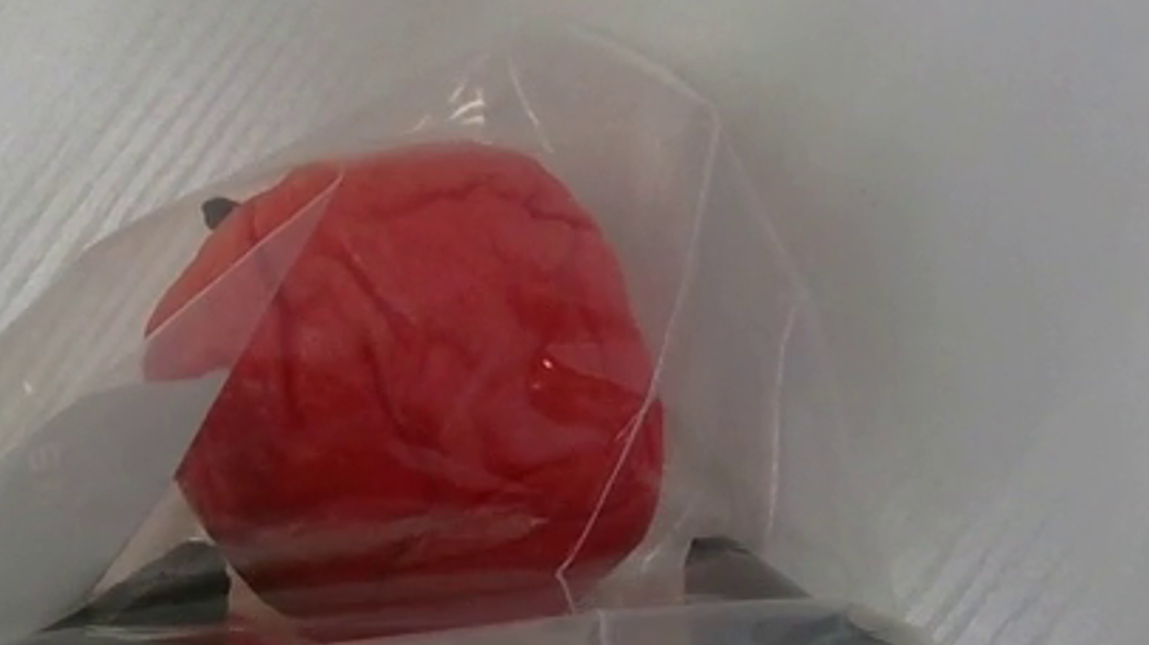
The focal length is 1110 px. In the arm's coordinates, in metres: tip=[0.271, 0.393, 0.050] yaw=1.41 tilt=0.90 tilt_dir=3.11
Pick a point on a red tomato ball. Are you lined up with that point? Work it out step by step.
Red tomato ball: at (428, 388)
Where the gripper would land if lowered vertically: (453, 561)
Offset right in the picture ≈ 0.003 m
Offset up in the picture ≈ 0.022 m
Picture right, in the arm's axes = (cos(yaw), sin(yaw)) = (cos(1.41), sin(1.41)) = (0.160, 0.987)
Picture up, in the arm's axes = (-sin(yaw), cos(yaw)) = (-0.987, 0.160)
Move = offset right * picture right + offset up * picture up = 0.003 * (0.160, 0.987) + 0.022 * (-0.987, 0.160) = (-0.021, 0.006) m
Goal = tip + move = (0.271, 0.393) + (-0.021, 0.006) = (0.250, 0.399) m
Length of the move = sqrt((-0.021)^2 + 0.006^2) = 0.022 m
Lined up (within 0.02 m)? 0.022 >= 0.02, so no
